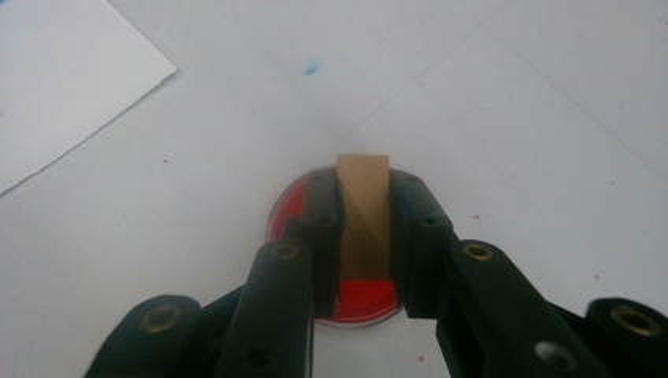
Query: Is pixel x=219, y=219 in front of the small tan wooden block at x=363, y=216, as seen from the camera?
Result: no
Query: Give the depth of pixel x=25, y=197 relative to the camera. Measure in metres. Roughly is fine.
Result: 0.17 metres
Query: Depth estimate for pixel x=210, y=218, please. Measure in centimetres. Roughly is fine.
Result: 17 centimetres
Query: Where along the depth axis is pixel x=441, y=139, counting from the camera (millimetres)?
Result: 203 millimetres
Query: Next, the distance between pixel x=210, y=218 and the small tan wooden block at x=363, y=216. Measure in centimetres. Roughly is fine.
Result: 10 centimetres
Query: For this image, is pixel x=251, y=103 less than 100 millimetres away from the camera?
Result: no
